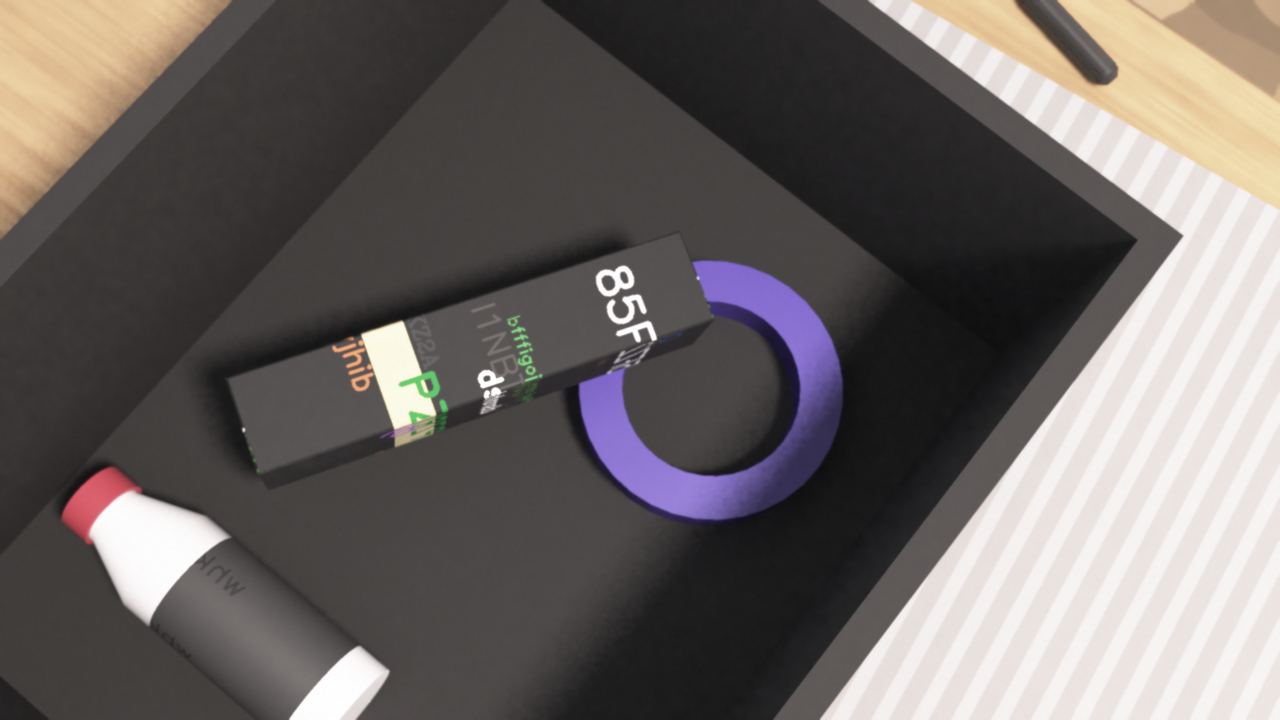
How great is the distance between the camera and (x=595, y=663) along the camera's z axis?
61.2cm

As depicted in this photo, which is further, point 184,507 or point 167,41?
point 167,41

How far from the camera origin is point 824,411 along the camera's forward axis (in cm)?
61.5

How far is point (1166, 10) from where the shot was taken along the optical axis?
4.459 ft

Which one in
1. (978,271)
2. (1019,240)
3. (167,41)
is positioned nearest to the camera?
(1019,240)

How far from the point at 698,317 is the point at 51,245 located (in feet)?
0.78

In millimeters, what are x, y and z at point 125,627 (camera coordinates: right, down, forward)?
(-215, 112, 608)

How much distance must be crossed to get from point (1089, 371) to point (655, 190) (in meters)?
0.21

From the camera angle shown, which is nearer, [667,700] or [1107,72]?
[667,700]

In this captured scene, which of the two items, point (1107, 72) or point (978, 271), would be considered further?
point (1107, 72)

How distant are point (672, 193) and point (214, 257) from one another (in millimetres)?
203

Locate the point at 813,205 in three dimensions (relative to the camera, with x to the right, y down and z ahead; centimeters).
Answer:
(7.8, -7.0, 65.5)

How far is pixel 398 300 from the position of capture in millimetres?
644

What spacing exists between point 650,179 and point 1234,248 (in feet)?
0.89

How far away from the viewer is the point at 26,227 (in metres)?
0.47

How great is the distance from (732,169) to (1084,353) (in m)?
0.23

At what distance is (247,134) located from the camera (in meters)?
0.54

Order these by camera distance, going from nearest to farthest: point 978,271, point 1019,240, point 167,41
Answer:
point 1019,240 < point 978,271 < point 167,41

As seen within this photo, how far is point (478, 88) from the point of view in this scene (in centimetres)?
66.7

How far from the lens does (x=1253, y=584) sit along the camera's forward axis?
63.3 cm

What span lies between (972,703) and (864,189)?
0.730ft

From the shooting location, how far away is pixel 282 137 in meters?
0.57

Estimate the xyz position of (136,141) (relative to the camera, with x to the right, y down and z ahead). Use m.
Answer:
(-0.167, -0.072, 0.480)
